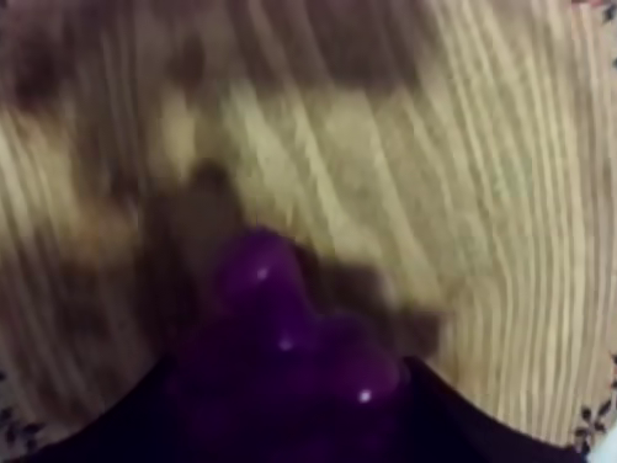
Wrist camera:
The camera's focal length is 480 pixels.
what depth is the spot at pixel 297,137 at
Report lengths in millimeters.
Along the camera's viewing axis, the spot at pixel 297,137 is 157 mm out.
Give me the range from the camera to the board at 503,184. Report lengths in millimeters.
The distance between the lens and the board at 503,184 is 163 mm.
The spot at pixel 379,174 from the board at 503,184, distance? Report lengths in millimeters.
From the spot at pixel 379,174 to the board at 503,184 it is 47 mm.
